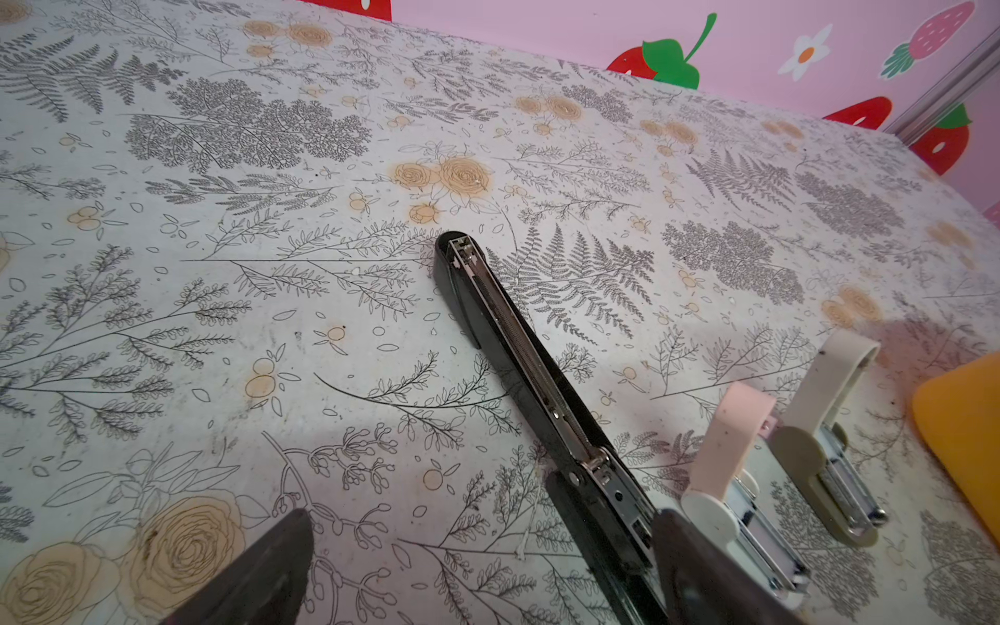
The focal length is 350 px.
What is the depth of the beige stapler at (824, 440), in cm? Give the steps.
Actual size ~ 9.9 cm
Opposite edges: (820, 349), (830, 533)
Apparent size = sqrt((830 - 820)**2 + (533 - 349)**2) = 184 px
Depth = focal length * actual size / apparent size = 350 * 9.9 / 184 = 18.8 cm
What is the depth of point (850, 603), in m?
0.180
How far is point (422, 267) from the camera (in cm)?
22.8
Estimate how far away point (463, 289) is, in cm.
19.8
